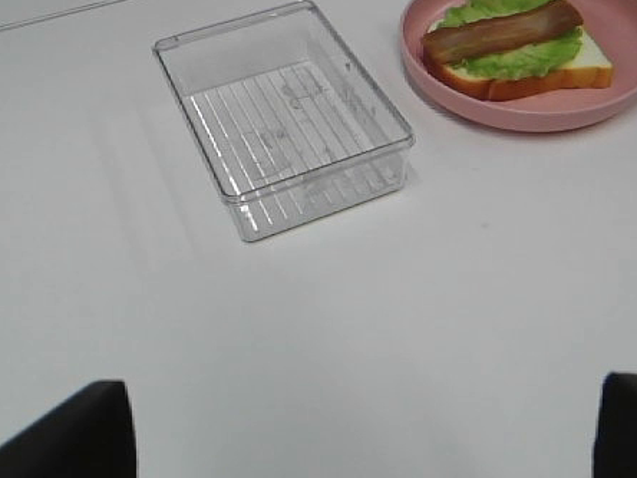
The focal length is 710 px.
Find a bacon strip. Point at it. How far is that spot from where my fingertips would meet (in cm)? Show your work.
Where the fingertips would meet: pixel (362, 426), depth: about 12.1 cm
Bacon strip: pixel (446, 45), depth: about 56.0 cm
Ahead = object depth - fingertip depth = 56.0 - 12.1 = 43.9 cm
Right of the fingertips: about 6.6 cm
Down from the fingertips: about -18.6 cm
Distance = sqrt(ahead^2 + right^2 + down^2) = sqrt(43.9^2 + 6.6^2 + (-18.6)^2) = 48.1 cm
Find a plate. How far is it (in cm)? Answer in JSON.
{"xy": [621, 20], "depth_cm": 59.6}
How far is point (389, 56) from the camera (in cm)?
60.6
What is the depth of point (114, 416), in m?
0.11
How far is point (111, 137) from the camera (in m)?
0.55
